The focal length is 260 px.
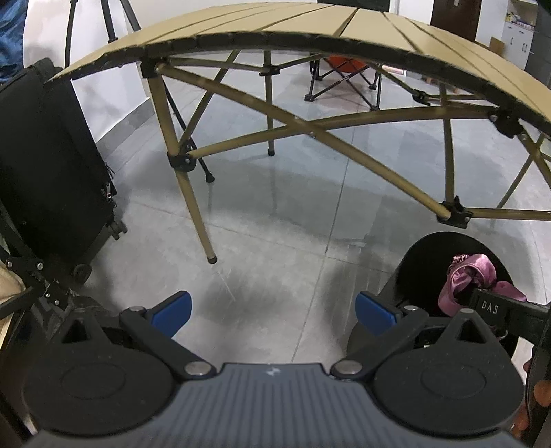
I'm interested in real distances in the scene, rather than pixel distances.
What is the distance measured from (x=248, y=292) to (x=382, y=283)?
31.1cm

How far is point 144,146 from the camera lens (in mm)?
936

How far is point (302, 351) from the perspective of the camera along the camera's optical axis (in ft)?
1.57

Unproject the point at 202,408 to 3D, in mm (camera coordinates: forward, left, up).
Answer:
(44, 15, -38)

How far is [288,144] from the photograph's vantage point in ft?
2.86

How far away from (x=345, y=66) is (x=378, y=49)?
55.36 inches

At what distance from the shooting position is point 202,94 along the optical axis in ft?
3.92

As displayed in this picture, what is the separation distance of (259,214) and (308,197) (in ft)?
0.48

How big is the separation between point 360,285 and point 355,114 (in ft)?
1.38

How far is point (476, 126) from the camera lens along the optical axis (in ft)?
3.40

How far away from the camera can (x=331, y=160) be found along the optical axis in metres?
0.82

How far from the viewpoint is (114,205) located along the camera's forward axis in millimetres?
643

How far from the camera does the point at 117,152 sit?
0.93 m

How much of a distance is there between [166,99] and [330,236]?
0.49 meters

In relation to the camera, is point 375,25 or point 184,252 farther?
point 184,252

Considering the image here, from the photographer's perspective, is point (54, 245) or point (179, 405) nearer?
point (179, 405)

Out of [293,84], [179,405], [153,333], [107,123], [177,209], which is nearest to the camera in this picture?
[179,405]

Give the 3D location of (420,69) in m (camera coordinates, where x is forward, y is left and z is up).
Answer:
(0.123, -0.095, 0.105)

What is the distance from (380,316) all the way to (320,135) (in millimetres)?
204

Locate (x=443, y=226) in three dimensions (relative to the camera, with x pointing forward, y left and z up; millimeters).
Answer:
(642, -500, 10)

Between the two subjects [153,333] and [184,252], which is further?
[184,252]

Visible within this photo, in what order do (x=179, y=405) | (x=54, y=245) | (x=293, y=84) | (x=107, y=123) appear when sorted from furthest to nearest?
(x=293, y=84) > (x=107, y=123) > (x=54, y=245) > (x=179, y=405)

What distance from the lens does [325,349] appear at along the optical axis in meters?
0.48
